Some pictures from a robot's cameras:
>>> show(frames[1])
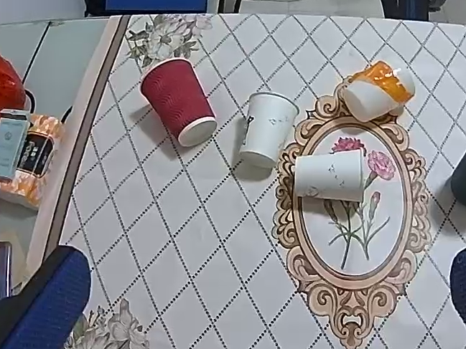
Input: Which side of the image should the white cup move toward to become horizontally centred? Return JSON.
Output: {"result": "left"}
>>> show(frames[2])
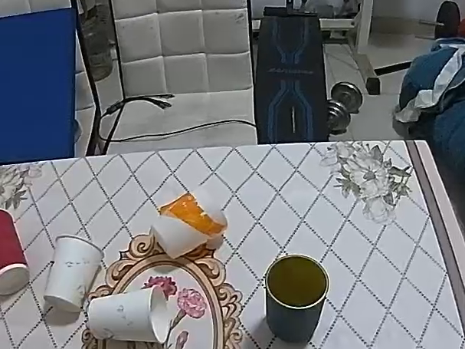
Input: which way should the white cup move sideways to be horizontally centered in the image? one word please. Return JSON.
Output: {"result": "right"}
